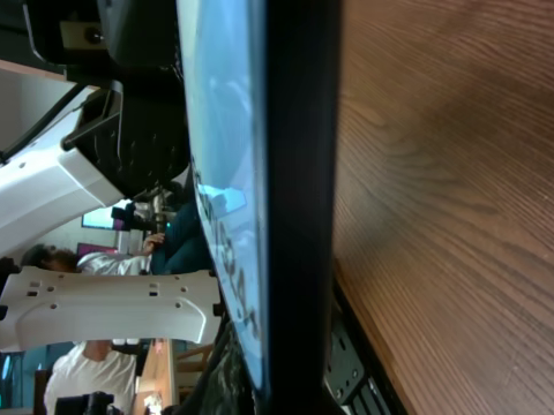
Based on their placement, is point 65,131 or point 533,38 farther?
point 533,38

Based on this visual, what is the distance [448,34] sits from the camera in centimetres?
37.7

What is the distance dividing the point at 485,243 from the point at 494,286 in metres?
0.04

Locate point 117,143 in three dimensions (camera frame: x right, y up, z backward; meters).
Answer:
(-0.099, 0.040, -0.230)

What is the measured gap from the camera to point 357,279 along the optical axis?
0.46m

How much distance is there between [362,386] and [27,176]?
254mm

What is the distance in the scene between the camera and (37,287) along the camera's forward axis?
1.079 ft

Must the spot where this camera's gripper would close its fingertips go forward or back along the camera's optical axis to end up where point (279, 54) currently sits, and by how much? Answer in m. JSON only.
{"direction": "back", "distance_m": 0.061}

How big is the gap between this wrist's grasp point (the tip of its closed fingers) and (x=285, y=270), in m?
0.06

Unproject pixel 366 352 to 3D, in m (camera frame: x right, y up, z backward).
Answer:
(0.100, -0.162, -0.419)

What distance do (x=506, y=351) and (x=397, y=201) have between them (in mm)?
178

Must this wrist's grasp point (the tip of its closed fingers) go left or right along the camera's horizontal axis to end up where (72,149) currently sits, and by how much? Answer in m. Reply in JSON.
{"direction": "left", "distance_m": 0.128}

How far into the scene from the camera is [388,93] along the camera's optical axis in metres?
0.45

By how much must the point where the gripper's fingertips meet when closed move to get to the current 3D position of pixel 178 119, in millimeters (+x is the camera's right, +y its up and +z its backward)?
(-58, 87, -128)

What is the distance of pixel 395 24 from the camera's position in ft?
1.50

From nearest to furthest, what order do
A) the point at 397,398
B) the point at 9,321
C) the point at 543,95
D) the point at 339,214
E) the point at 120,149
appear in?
the point at 120,149 < the point at 543,95 < the point at 9,321 < the point at 397,398 < the point at 339,214

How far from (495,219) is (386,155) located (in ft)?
0.53

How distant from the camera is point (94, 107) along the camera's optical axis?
0.25 m

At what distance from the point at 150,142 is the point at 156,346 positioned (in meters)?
1.83

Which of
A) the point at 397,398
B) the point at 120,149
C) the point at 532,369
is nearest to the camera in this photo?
the point at 120,149

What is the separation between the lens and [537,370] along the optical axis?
0.26 metres

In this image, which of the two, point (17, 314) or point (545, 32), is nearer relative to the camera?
point (545, 32)

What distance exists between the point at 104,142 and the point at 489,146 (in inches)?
11.80

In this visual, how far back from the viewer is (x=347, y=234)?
0.49 m

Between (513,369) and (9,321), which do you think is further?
(9,321)

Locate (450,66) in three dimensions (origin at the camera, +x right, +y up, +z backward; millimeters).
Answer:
(172, 140, -369)

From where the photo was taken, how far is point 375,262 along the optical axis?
0.43 meters
